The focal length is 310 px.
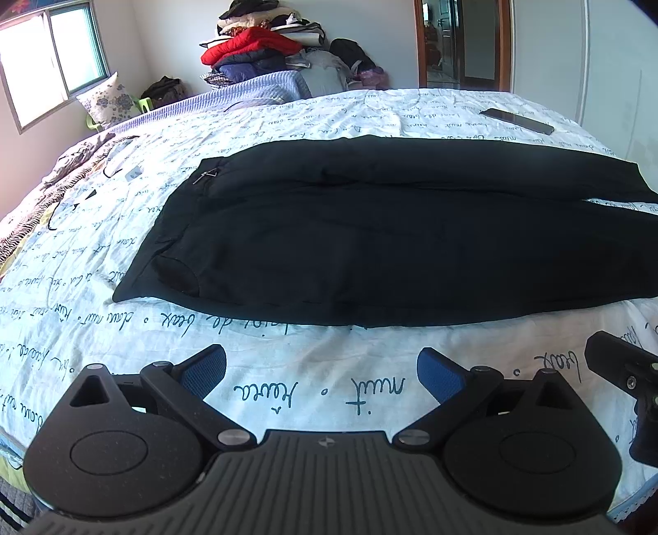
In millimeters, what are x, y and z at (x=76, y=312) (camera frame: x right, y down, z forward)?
(-289, 44, 265)

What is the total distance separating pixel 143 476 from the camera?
0.041 meters

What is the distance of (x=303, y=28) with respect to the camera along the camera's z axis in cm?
172.3

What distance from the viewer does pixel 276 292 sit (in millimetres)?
233

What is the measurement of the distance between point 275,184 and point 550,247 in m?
0.309

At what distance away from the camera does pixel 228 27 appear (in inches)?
67.21

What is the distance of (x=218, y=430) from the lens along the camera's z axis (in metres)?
0.062

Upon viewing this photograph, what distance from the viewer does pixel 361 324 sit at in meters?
0.207

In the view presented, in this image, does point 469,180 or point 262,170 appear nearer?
point 469,180

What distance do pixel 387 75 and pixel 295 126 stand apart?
2.281 m

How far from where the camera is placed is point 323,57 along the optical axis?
6.117 feet

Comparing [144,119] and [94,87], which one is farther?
[94,87]

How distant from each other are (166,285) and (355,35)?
2685 millimetres

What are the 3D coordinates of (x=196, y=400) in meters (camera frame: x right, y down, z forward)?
(-0.036, 0.035, 0.074)

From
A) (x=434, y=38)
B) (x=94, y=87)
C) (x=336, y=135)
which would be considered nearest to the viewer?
(x=336, y=135)

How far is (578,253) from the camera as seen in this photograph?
8.36 inches

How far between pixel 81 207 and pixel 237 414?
0.623 meters
